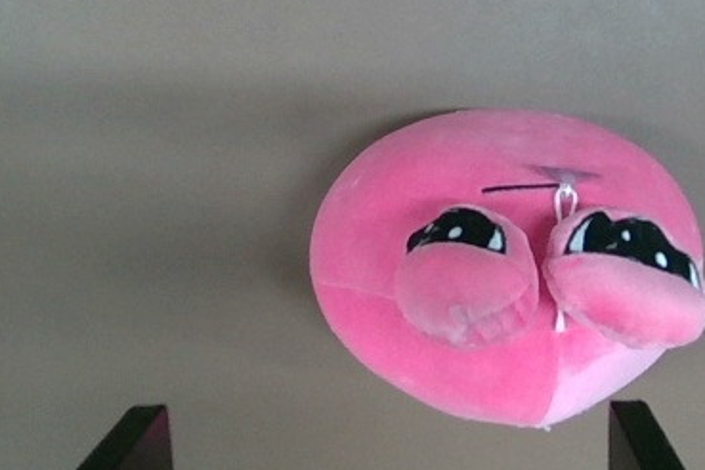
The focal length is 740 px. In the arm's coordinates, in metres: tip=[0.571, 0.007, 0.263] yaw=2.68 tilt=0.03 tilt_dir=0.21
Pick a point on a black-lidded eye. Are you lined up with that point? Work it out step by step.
Black-lidded eye: pixel (463, 226)
Spot straight below the gripper: (410, 292)
Gap right in the picture ≈ 0.017 m
Gap up in the picture ≈ 0.017 m
Picture right, in the arm's axes = (cos(yaw), sin(yaw)) = (cos(2.68), sin(2.68)) = (-0.895, 0.445)
Picture up, in the arm's axes = (-sin(yaw), cos(yaw)) = (-0.445, -0.895)
Move = gap right × picture right + gap up × picture up = 0.017 × (-0.895, 0.445) + 0.017 × (-0.445, -0.895) = (-0.023, -0.008) m
Goal = tip + move = (0.571, 0.007) + (-0.023, -0.008) = (0.548, -0.001) m
Length of the move = √((-0.023)² + (-0.008)²) = 0.024 m
Lined up (within 0.02 m)? 0.024 ≥ 0.02, so no
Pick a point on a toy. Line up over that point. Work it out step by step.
Toy: pixel (505, 260)
Spot straight below the gripper: (410, 292)
Gap right in the picture ≈ 0.030 m
Gap up in the picture ≈ 0.011 m
Picture right, in the arm's axes = (cos(yaw), sin(yaw)) = (cos(2.68), sin(2.68)) = (-0.895, 0.445)
Picture up, in the arm's axes = (-sin(yaw), cos(yaw)) = (-0.445, -0.895)
Move = gap right × picture right + gap up × picture up = 0.030 × (-0.895, 0.445) + 0.011 × (-0.445, -0.895) = (-0.032, 0.004) m
Goal = tip + move = (0.571, 0.007) + (-0.032, 0.004) = (0.539, 0.011) m
Length of the move = √((-0.032)² + 0.004²) = 0.032 m
Already lined up (within 0.02 m)? 0.032 ≥ 0.02, so no
